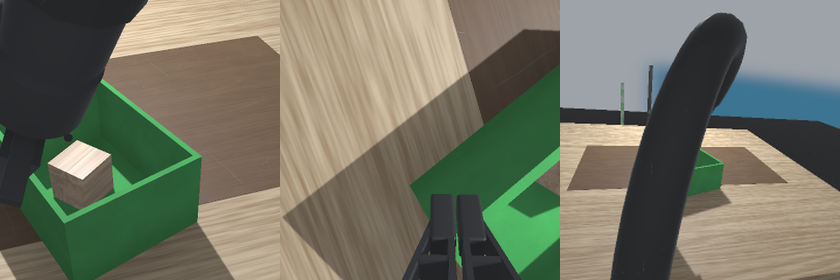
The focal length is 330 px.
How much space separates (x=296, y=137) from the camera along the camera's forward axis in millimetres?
216

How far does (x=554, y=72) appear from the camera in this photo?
0.238 meters

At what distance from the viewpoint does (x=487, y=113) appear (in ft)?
0.790

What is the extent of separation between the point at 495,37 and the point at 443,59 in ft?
0.137

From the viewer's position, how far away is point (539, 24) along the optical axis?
23.6 cm

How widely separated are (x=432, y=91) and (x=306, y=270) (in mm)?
151

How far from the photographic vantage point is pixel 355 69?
0.706 ft

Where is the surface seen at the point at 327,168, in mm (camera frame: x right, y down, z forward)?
(-62, 19, 224)

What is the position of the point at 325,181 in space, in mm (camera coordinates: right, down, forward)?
(-64, 28, 226)

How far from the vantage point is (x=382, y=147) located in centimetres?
22.9

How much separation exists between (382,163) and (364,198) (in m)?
0.028

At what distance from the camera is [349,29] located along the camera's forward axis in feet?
0.688

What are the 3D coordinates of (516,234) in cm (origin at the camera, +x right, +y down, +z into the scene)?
(7.5, 7.4, 26.2)

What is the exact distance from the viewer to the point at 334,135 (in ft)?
0.725

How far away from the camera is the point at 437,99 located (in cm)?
23.1
